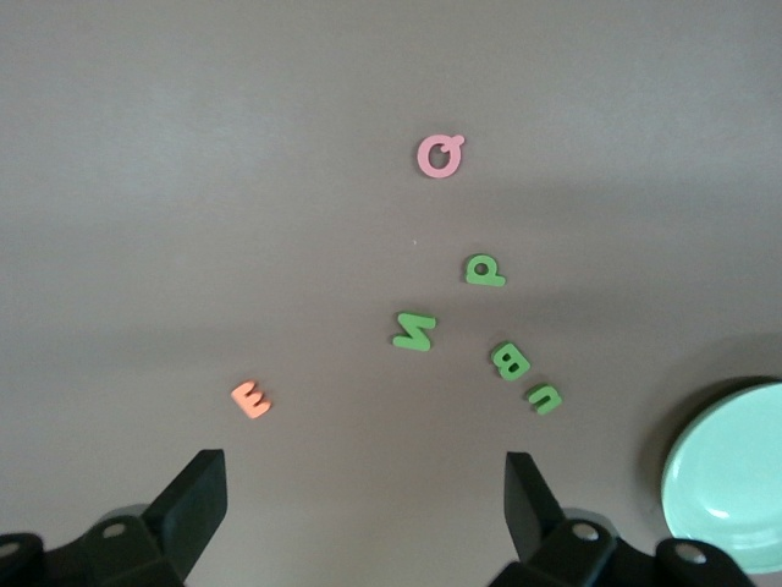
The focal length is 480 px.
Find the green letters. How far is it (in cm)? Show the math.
Position in the image: (416, 330)
Edges: (410, 348), (417, 315)
Apparent span = sqrt((417 - 410)**2 + (348 - 315)**2) = 34 px
Physical span ~ 3.0 cm
Distance from the camera = focal length * physical span / apparent span = 480 * 3.0 / 34 = 42.4 cm
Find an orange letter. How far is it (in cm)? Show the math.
Position in the image: (251, 400)
Edges: (239, 386), (263, 413)
Apparent span = sqrt((263 - 239)**2 + (413 - 386)**2) = 36 px
Physical span ~ 3.2 cm
Distance from the camera = focal length * physical span / apparent span = 480 * 3.2 / 36 = 42.7 cm
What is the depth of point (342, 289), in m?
0.398
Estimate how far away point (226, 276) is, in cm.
39.3
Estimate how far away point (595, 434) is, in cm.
44.0
